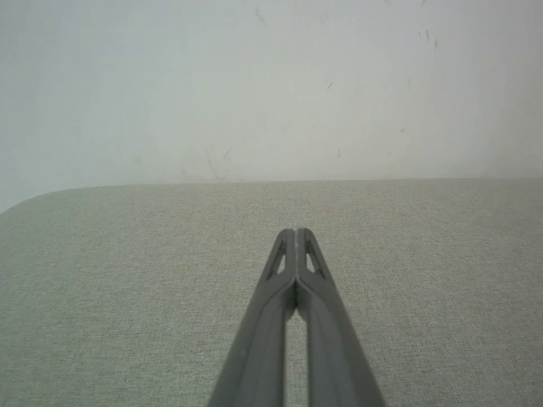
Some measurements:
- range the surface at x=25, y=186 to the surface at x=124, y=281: 54.6 cm
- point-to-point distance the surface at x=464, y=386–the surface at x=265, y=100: 48.6 cm
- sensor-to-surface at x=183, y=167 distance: 59.9 cm
